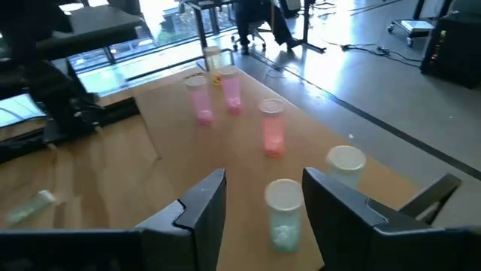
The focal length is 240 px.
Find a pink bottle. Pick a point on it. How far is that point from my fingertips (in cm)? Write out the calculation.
Where the fingertips would meet: pixel (269, 177), depth ≈ 10.9 cm
Pink bottle: pixel (196, 83), depth ≈ 30.6 cm
Ahead = object depth - fingertip depth = 30.6 - 10.9 = 19.7 cm
Right of the fingertips ≈ -7.2 cm
Down from the fingertips ≈ -8.4 cm
Total distance = √(ahead² + right² + down²) = √(19.7² + (-7.2)² + (-8.4)²) = 22.6 cm
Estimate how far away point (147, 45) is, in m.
3.320
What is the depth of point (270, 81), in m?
2.443
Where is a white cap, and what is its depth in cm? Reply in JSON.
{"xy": [346, 158], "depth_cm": 18.2}
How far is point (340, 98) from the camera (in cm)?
208.6
